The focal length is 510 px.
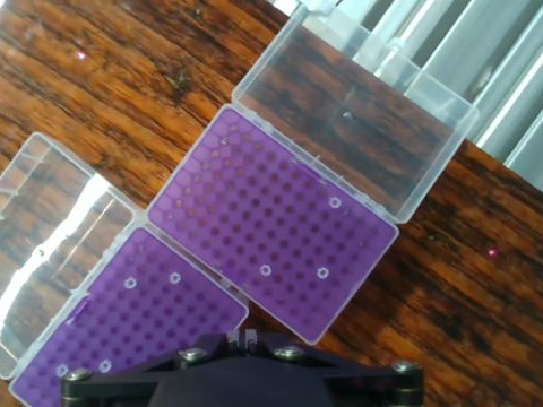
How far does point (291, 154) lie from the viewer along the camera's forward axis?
0.943 feet

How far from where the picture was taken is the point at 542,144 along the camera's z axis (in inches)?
13.19

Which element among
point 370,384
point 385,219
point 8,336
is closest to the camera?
point 370,384

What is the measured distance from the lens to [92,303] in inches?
11.36

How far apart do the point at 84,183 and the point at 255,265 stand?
0.129m

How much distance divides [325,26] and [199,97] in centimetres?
9.3

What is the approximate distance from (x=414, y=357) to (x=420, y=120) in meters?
0.152

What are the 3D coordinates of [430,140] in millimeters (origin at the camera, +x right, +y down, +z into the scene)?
(101, -40, 331)

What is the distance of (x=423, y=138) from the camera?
13.02 inches

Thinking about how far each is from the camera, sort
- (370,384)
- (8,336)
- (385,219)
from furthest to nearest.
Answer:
1. (8,336)
2. (385,219)
3. (370,384)

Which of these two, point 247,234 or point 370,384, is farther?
point 247,234

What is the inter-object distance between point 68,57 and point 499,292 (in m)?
0.317

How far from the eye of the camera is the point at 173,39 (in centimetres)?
33.1

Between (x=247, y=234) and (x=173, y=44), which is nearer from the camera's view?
(x=247, y=234)

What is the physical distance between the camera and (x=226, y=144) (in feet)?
0.944

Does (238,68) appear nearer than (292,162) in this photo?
No

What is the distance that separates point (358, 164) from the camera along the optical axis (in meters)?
0.331

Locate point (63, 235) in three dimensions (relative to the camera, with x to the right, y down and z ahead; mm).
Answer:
(-135, 21, 329)

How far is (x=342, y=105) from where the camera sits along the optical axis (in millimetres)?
331

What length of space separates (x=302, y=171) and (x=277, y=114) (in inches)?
2.36

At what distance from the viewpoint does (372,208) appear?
289mm

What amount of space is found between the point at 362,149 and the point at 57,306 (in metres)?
0.222

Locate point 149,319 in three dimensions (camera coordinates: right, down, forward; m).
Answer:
(-0.069, 0.066, 0.288)
